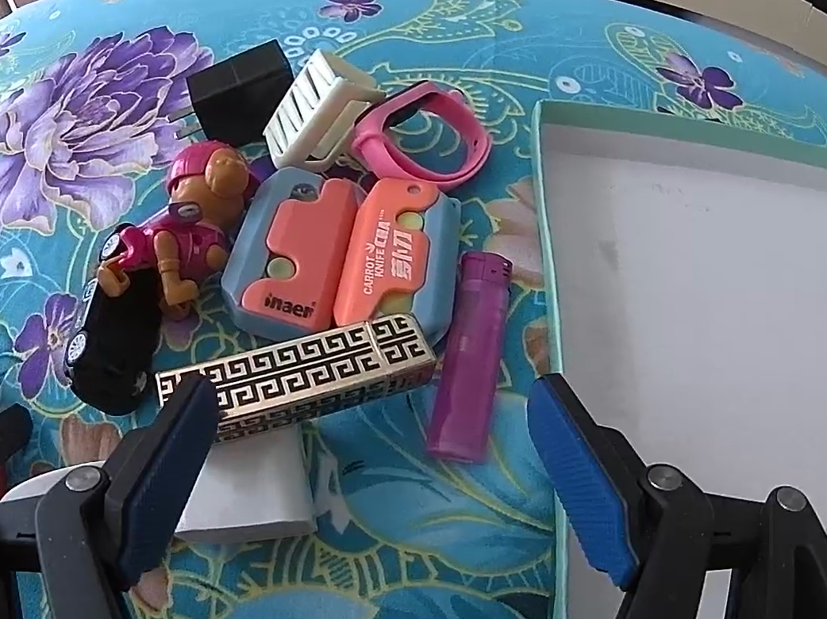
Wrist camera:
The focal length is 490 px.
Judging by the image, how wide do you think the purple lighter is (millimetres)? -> 19 mm
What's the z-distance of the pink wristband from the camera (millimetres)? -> 196 mm
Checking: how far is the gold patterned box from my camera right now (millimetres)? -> 135 mm
